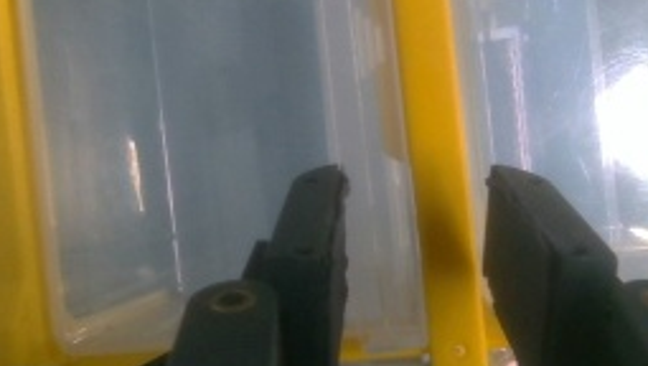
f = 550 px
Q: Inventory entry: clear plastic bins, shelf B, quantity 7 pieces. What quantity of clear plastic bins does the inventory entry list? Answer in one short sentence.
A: The entry lists 7 pieces.
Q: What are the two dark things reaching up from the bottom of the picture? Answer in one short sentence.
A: They are the fingers of a gripper.
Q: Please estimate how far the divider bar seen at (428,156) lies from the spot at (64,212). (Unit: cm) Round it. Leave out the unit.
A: 9
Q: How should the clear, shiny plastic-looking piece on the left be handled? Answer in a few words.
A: Gently, without scratching or squeezing it.
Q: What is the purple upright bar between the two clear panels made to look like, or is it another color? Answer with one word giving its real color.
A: Yellow
